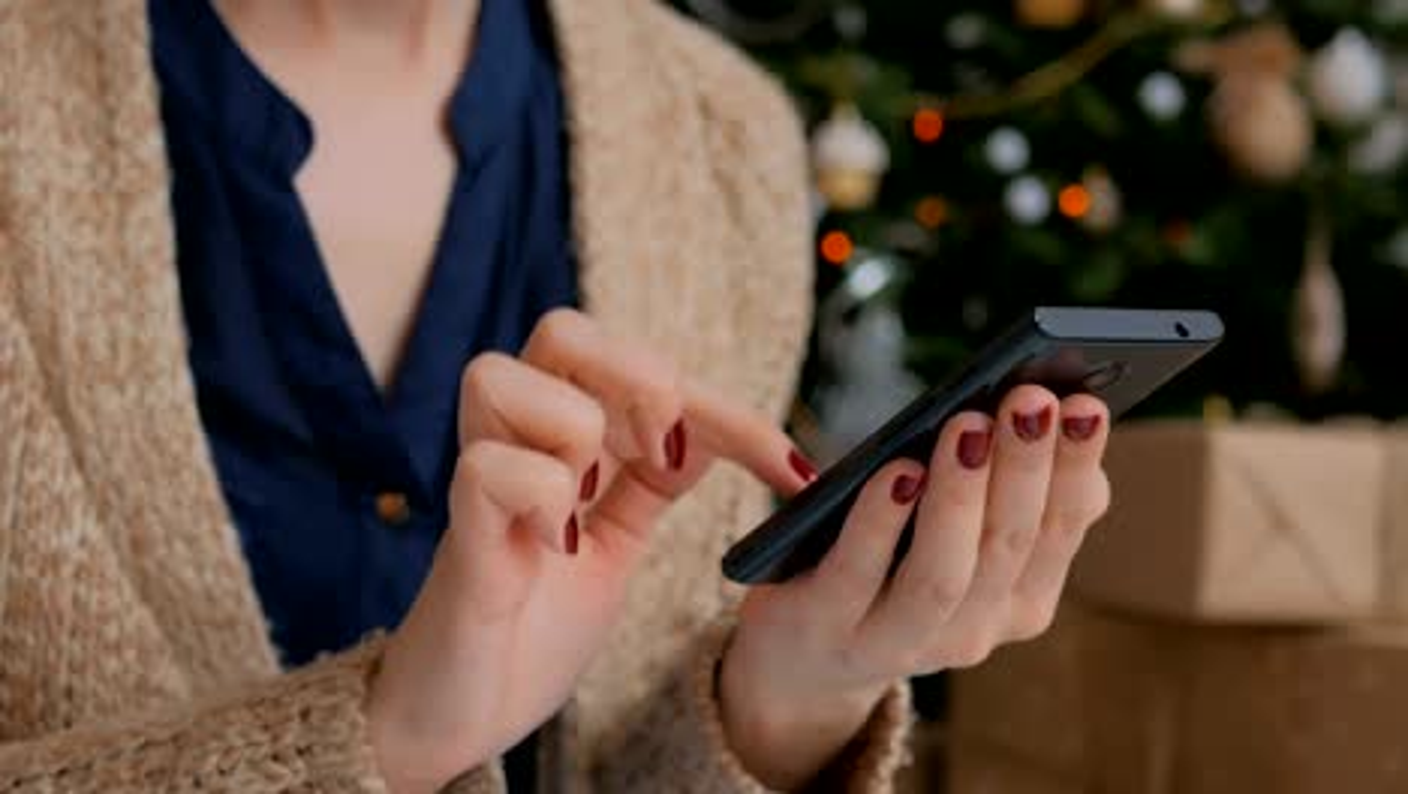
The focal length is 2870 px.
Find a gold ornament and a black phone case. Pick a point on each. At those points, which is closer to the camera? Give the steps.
Gold ornament: pixel (1319, 314), depth ≈ 183.0 cm
Black phone case: pixel (982, 386), depth ≈ 70.3 cm
Comparison: 70.3 < 183.0
Answer: black phone case
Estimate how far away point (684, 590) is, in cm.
92.3
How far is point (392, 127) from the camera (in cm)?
90.6
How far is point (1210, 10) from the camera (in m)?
1.824
